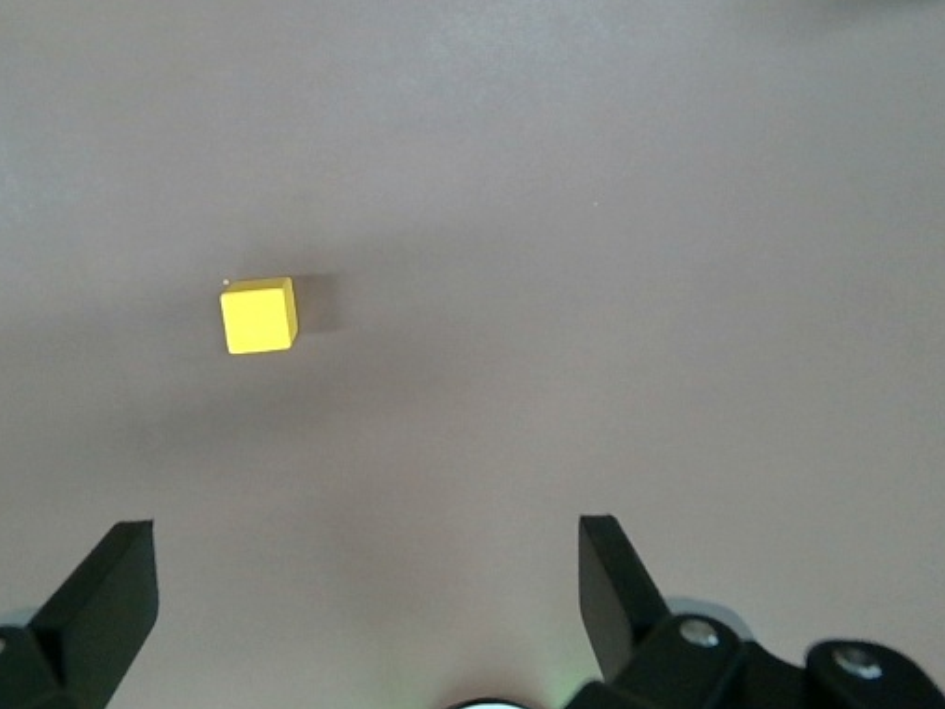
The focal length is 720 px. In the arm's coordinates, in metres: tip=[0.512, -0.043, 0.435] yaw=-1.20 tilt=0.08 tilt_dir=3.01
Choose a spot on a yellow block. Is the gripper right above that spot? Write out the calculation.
Yellow block: pixel (259, 304)
Spot straight below the gripper: (417, 245)
Error right in the picture ~ -0.120 m
Error up in the picture ~ -0.037 m
Picture right, in the arm's axes = (cos(yaw), sin(yaw)) = (cos(-1.20), sin(-1.20)) = (0.362, -0.932)
Picture up, in the arm's axes = (-sin(yaw), cos(yaw)) = (0.932, 0.362)
Move = error right * picture right + error up * picture up = -0.120 * (0.362, -0.932) + (-0.037) * (0.932, 0.362) = (-0.078, 0.098) m
Target = tip + move = (0.512, -0.043) + (-0.078, 0.098) = (0.434, 0.055) m
Length of the move = sqrt((-0.078)**2 + 0.098**2) = 0.125 m
Lined up (within 0.02 m)? 0.125 >= 0.02, so no
